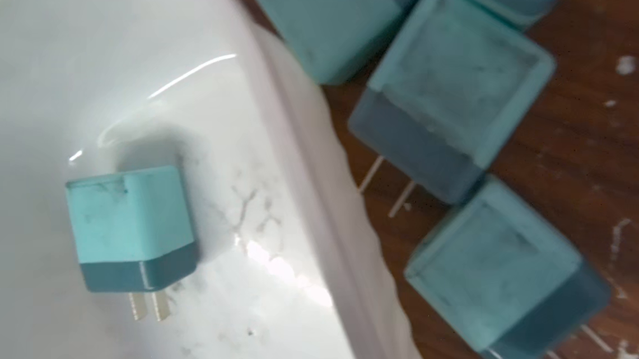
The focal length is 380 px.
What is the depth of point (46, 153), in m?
0.16
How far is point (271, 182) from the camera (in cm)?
15.0
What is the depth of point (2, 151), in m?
0.15
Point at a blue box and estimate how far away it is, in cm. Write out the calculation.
Position in the image: (460, 78)
Endpoints: (386, 52), (509, 135)
Size in the image = √((509 - 386)² + (135 - 52)²) = 148 px
Physical size ≈ 4.0 cm
Depth = focal length × physical size / size in the image = 380 × 4.0 / 148 = 10.3 cm
